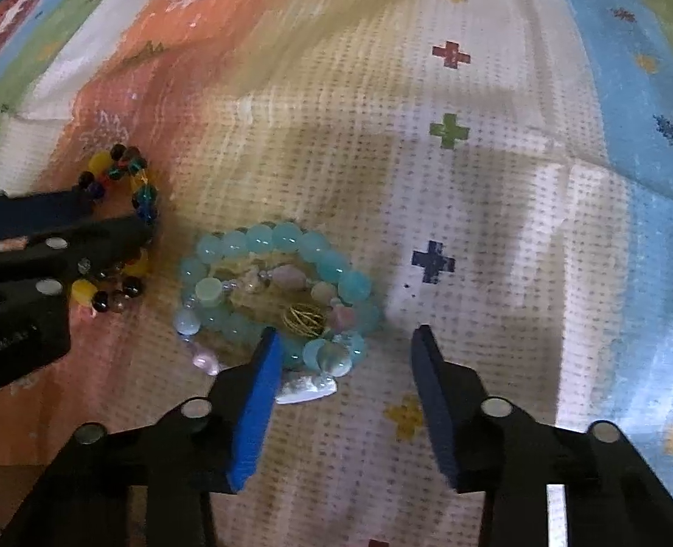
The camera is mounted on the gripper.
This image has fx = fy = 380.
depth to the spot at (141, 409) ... 13 centimetres.
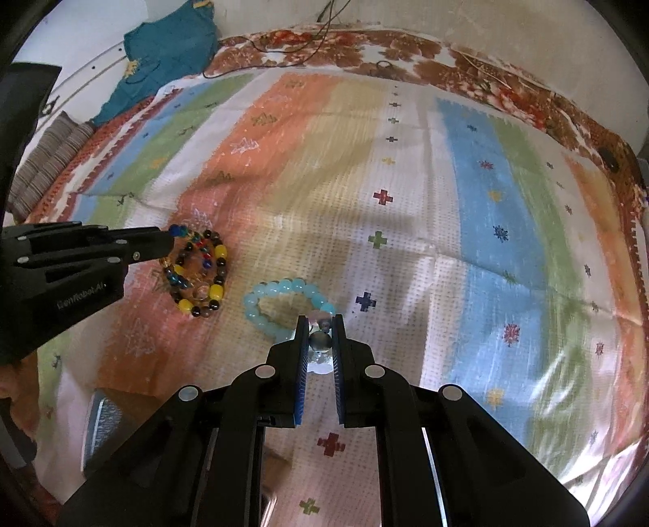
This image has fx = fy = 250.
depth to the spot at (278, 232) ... 23 centimetres.
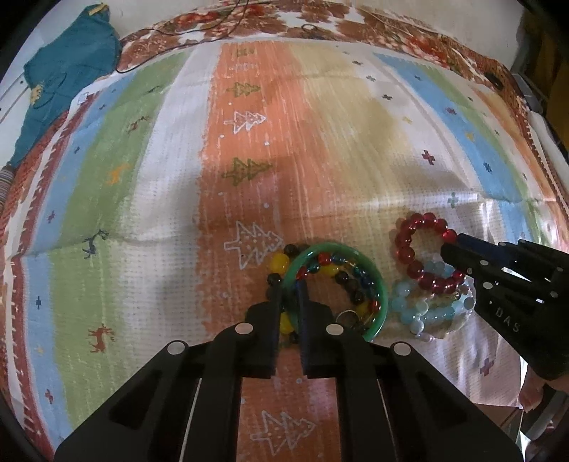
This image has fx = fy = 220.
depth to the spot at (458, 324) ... 13 centimetres.
